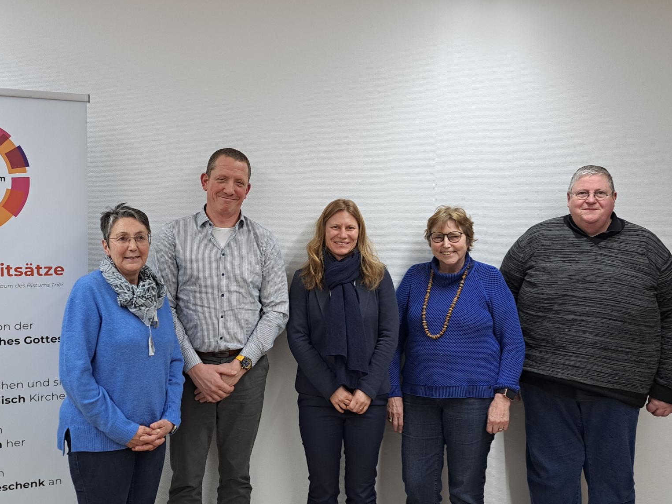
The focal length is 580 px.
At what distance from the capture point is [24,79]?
259 centimetres

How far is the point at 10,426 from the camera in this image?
228 centimetres

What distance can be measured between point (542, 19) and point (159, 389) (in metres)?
2.70

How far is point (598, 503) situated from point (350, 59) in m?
2.45

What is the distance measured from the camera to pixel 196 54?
109 inches

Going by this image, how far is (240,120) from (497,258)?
151cm

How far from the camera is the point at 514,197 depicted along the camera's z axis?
123 inches

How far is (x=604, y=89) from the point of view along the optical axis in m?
3.24

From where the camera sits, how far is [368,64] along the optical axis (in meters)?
2.97

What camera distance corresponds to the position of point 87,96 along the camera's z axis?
2.36 meters

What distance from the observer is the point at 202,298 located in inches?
97.5

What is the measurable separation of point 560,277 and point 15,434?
2.49 metres

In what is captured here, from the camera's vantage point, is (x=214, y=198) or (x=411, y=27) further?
(x=411, y=27)

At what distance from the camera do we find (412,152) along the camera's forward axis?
302 cm

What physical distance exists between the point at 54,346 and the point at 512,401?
7.38 ft

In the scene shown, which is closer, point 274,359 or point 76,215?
point 76,215

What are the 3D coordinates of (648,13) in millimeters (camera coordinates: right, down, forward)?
(1687, -1295, 3280)

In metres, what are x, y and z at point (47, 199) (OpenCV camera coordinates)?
(-1.20, -0.22, 2.33)

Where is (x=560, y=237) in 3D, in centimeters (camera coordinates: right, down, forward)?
(106, -7, 286)

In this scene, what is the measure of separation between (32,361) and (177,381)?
0.67m
